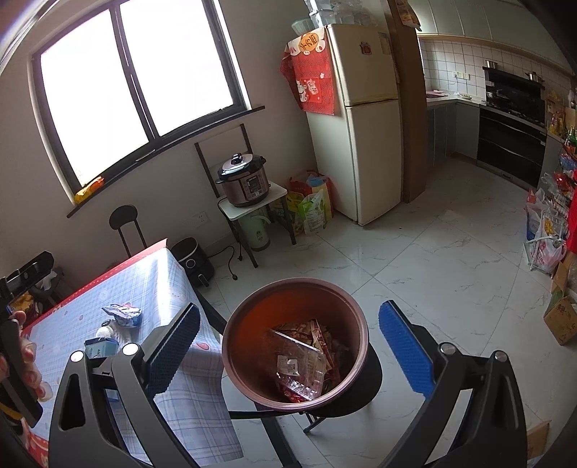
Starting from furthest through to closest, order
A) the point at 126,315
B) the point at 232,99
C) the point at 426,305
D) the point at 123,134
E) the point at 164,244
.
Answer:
the point at 232,99 > the point at 123,134 > the point at 426,305 > the point at 164,244 > the point at 126,315

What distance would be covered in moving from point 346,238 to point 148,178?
142.1 centimetres

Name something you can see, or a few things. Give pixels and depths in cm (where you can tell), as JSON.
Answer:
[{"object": "black chair", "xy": [124, 216], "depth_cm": 106.4}, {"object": "brown round trash bin", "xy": [252, 310], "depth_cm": 43.7}, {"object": "clear plastic tray", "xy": [299, 364]}, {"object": "crumpled blue wrapper", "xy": [122, 313], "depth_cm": 38.7}, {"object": "fridge", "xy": [360, 119], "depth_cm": 108.4}, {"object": "pressure cooker", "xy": [243, 180], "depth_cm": 117.7}]

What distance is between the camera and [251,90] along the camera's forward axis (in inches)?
50.30

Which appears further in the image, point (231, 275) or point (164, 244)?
point (231, 275)

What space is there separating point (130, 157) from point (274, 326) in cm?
146.9

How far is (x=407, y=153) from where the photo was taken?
140.2 centimetres

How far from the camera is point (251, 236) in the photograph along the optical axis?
1549mm

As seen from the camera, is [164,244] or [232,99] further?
[232,99]

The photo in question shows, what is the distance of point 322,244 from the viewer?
154.6cm

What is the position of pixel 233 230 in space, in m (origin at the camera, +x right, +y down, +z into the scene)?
(-0.418, -0.075, 1.710)

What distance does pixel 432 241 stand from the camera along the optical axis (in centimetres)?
129.2

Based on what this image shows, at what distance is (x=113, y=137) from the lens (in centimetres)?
104.6

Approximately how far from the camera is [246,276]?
1.483m

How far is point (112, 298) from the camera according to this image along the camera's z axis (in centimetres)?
49.7

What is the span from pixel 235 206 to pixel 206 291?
635 millimetres

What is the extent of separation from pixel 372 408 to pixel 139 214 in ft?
5.734

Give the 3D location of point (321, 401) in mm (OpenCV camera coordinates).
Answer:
(50, 236, 257)
